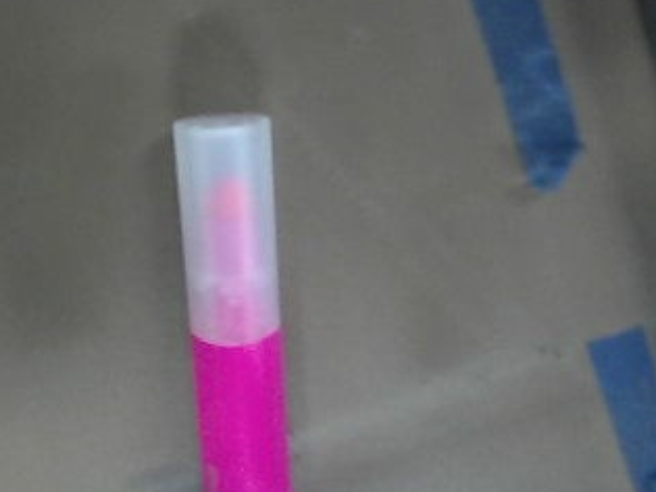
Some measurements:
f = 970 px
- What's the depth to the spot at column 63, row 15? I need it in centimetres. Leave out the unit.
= 15.6
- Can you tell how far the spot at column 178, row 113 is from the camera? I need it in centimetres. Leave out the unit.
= 16.3
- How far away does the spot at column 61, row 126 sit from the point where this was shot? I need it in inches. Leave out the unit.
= 6.3
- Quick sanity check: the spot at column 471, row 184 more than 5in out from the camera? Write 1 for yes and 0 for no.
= 1
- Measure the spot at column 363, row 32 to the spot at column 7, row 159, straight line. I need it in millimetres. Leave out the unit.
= 64
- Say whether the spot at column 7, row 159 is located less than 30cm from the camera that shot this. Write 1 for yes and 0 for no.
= 1
